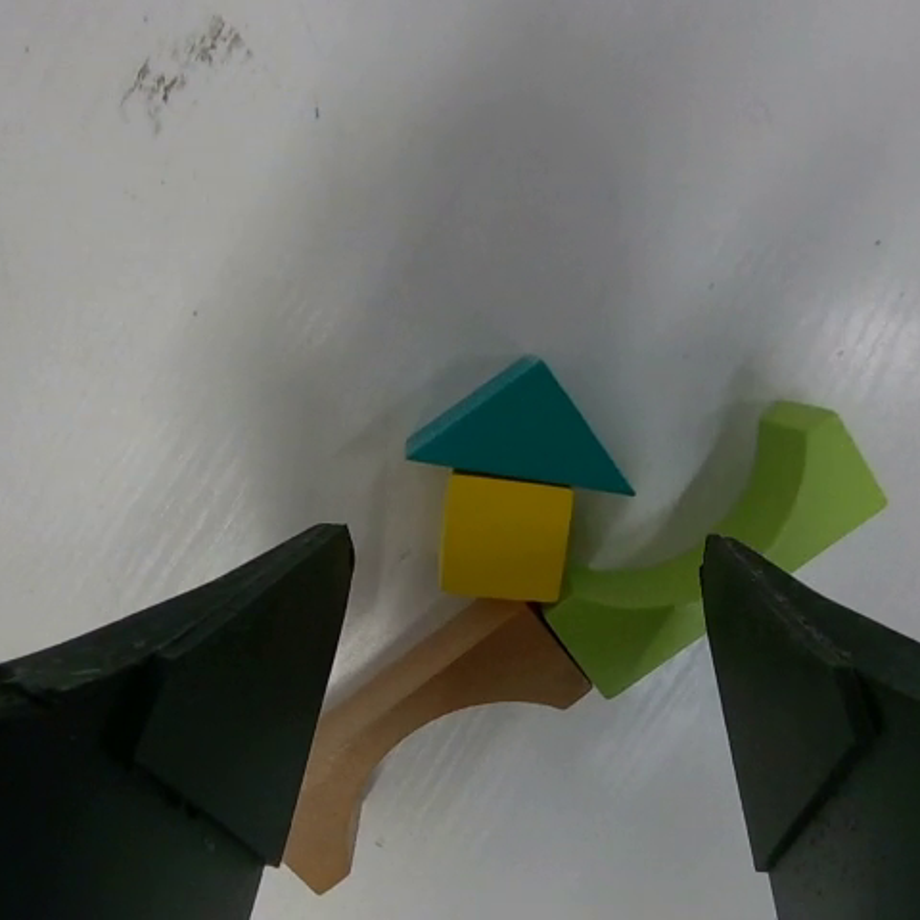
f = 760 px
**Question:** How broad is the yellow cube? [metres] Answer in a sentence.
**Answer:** It measures about 0.025 metres.

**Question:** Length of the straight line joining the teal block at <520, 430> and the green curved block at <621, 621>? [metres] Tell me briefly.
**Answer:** Best guess: 0.046 metres.

